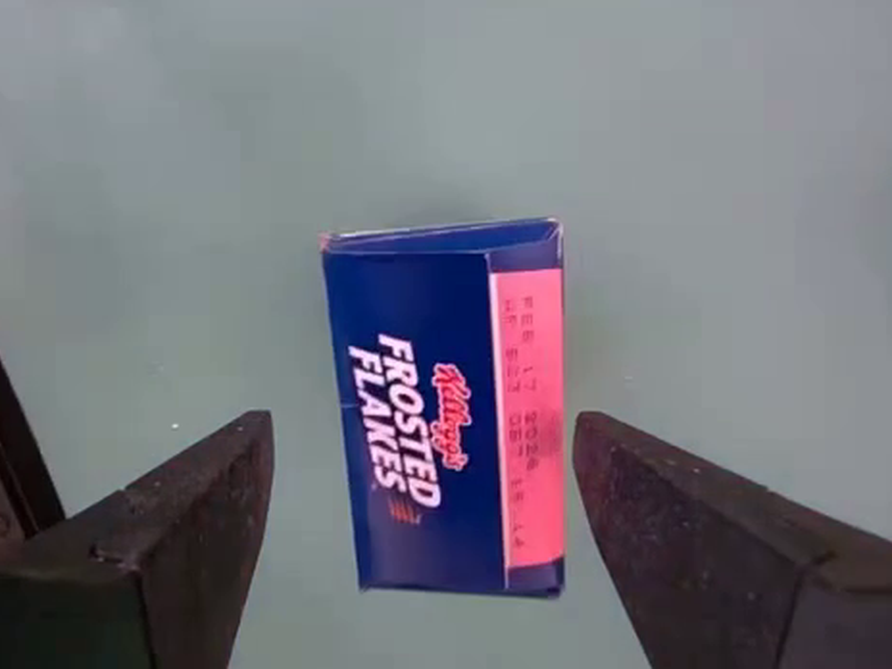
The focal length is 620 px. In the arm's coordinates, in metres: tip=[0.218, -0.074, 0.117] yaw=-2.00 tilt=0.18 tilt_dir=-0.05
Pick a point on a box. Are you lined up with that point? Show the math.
Box: at (446, 293)
Spot straight below the gripper: (426, 434)
Offset right in the image ≈ 0.004 m
Offset up in the image ≈ 0.026 m
Image right, in the arm's axes = (cos(yaw), sin(yaw)) = (cos(-2.00), sin(-2.00)) = (-0.416, -0.909)
Image up, in the arm's axes = (-sin(yaw), cos(yaw)) = (0.909, -0.416)
Move = offset right * image right + offset up * image up = 0.004 * (-0.416, -0.909) + 0.026 * (0.909, -0.416) = (0.022, -0.014) m
New position = tip + move = (0.218, -0.074) + (0.022, -0.014) = (0.240, -0.088) m
Length of the move = sqrt(0.022^2 + (-0.014)^2) = 0.026 m
Lined up (within 0.02 m)? 0.026 >= 0.02, so no
